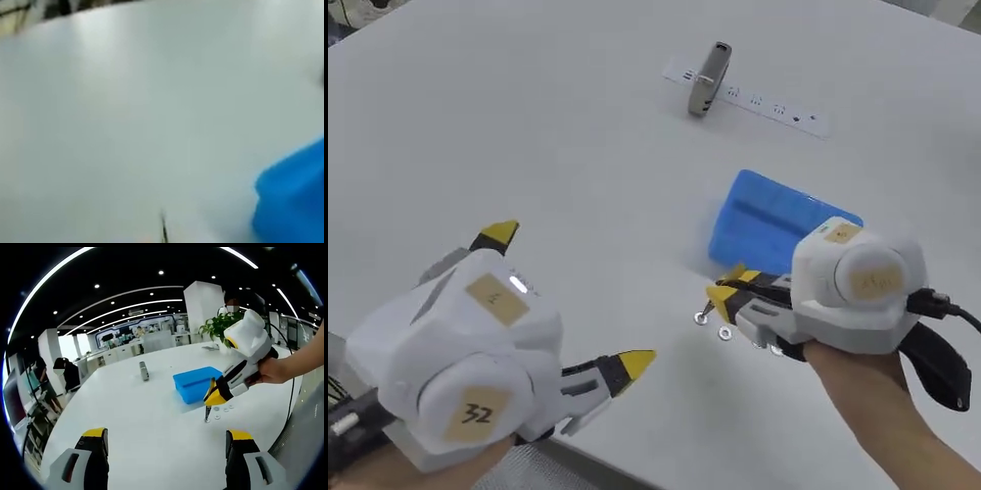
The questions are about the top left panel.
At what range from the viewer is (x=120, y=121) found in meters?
0.291

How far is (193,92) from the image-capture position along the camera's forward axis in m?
0.331

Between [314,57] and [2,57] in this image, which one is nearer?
[314,57]

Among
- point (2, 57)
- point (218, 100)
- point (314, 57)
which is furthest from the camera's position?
point (2, 57)

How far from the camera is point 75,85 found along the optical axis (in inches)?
13.95

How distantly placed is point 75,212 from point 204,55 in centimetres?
30.5

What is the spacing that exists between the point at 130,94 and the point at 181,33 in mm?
215

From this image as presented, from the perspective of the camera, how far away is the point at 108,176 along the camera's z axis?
0.770ft

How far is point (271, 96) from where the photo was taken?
323 millimetres

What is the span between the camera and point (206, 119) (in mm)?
292

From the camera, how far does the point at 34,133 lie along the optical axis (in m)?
0.281

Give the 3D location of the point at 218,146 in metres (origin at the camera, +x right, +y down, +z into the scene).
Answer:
(0.055, 0.025, 0.260)

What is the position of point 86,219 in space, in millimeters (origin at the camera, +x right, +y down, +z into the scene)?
(-61, 79, 201)

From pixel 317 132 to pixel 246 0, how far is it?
21.77 inches

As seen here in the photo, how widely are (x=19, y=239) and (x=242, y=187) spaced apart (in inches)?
7.62

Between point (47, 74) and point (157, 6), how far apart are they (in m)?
0.363

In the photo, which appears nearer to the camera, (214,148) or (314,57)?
(214,148)

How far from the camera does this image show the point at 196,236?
0.617 ft

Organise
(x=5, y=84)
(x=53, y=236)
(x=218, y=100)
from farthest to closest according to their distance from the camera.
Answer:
1. (x=5, y=84)
2. (x=218, y=100)
3. (x=53, y=236)

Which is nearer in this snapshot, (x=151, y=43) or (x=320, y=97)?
(x=320, y=97)

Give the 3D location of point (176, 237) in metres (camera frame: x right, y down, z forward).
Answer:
(0.011, 0.087, 0.188)

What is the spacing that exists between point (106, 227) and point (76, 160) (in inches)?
3.19

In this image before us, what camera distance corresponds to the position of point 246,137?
0.876 feet
